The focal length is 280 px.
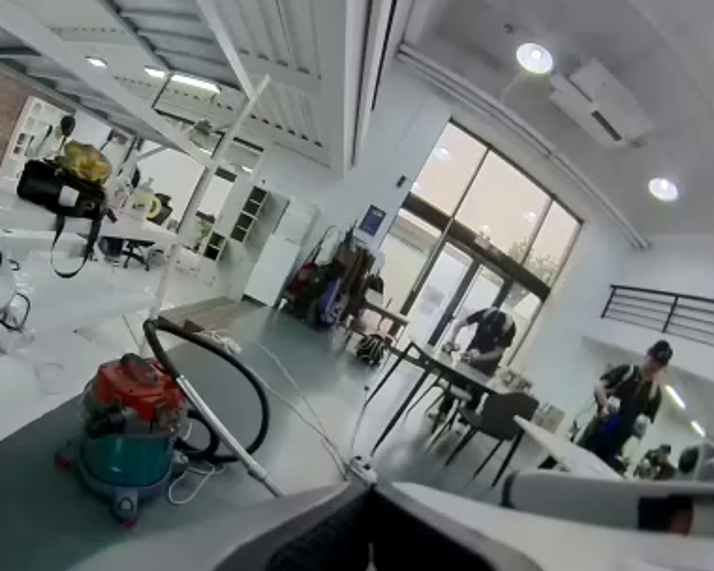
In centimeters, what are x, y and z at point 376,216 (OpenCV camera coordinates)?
(33.0, -116.9, 484.2)

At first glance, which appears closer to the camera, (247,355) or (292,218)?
(247,355)

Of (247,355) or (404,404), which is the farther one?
(247,355)

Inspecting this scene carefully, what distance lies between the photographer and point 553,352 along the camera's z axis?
16.709ft

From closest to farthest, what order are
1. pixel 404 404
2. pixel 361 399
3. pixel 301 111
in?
1. pixel 404 404
2. pixel 361 399
3. pixel 301 111

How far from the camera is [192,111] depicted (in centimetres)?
447.3

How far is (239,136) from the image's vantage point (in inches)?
183.56

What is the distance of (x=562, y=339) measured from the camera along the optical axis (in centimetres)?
511.0

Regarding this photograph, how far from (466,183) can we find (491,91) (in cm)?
170.7

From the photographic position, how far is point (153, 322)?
846mm

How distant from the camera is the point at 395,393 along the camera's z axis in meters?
3.051

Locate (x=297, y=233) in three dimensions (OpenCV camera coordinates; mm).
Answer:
(-926, -828, 4482)

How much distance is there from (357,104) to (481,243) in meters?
3.497

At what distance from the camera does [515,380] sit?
387.2 centimetres

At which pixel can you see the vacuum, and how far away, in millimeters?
(132,425), 568 millimeters

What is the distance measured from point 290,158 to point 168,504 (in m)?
4.964

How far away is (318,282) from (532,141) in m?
4.424

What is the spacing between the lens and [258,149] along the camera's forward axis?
4848 mm
